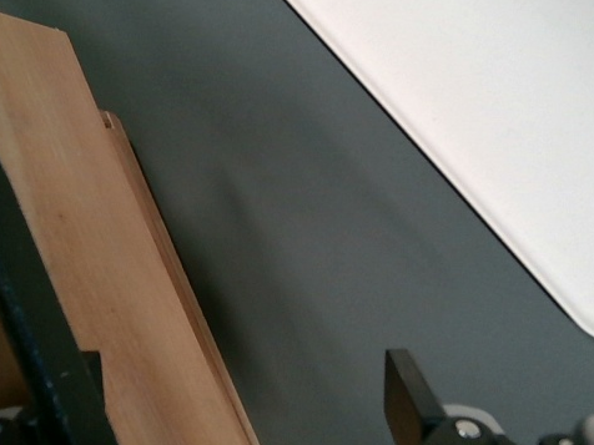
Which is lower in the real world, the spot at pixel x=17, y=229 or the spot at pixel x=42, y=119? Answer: the spot at pixel x=42, y=119
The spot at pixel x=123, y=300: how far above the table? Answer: 19.4cm
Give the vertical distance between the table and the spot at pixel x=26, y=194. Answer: 22.4cm
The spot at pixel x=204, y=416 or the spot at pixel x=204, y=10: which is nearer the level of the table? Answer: the spot at pixel x=204, y=10
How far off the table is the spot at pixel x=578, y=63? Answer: 0.0cm
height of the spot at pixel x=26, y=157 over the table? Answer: 21.7cm
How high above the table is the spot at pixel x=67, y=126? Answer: 18.7cm
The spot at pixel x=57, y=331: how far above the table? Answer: 27.3cm
